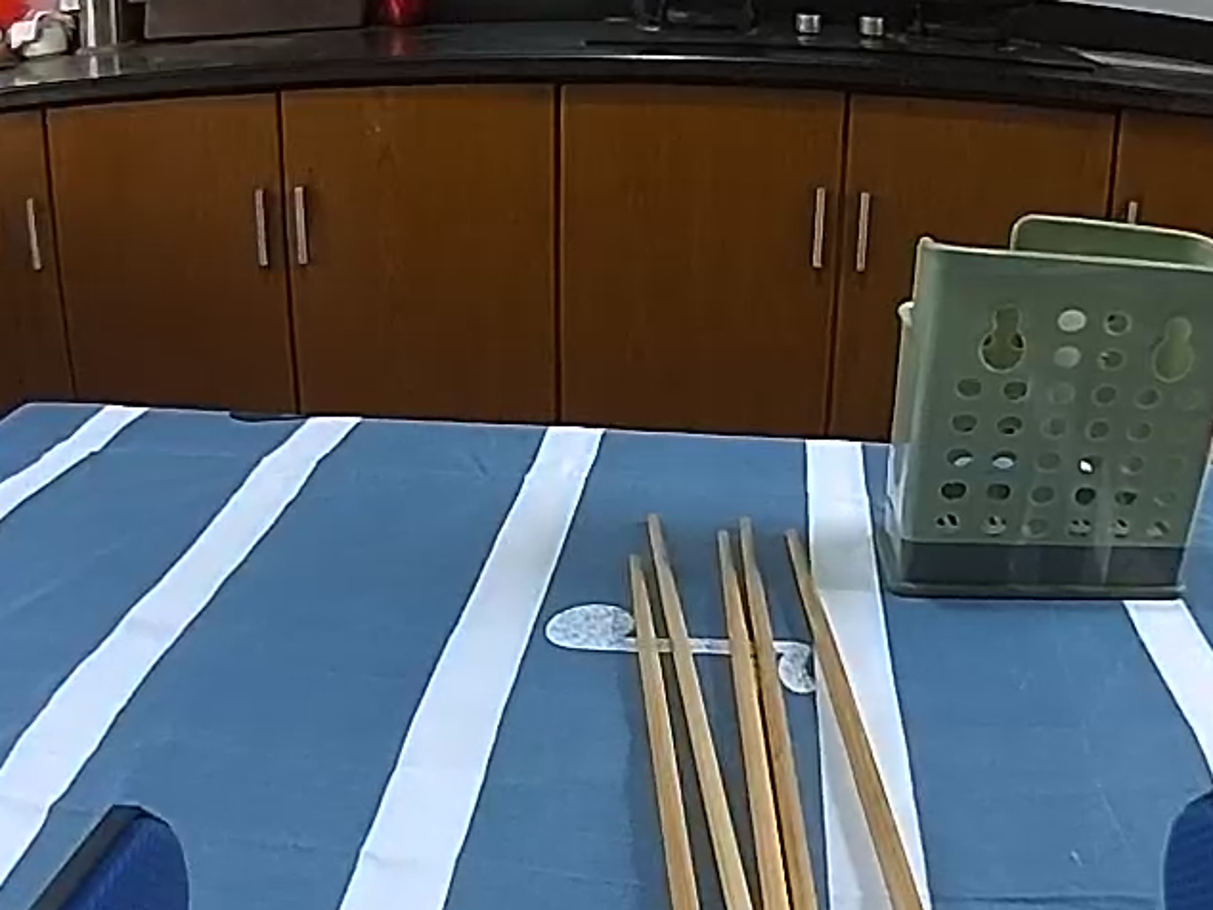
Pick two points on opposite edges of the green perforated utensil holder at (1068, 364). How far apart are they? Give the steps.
Actual span ≈ 15.8 cm
Edges: (1044, 596), (1087, 220)
Span in the image = √((1087 - 1044)² + (596 - 220)²) = 378 px
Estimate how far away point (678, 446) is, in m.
0.60
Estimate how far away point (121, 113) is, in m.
1.49
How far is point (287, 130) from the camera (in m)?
1.51
